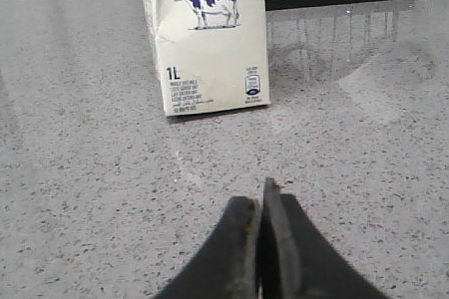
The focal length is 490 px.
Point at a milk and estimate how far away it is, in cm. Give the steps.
Pixel: (205, 9)
Endpoints: (145, 8), (263, 1)
Apparent size = √((263 - 145)² + (8 - 1)²) = 118 px
Real size ≈ 7.5 cm
Depth = focal length · real size / apparent size = 490 · 7.5 / 118 = 31.1 cm
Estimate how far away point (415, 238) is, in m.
0.22
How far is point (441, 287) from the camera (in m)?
0.19
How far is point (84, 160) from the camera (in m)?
0.30
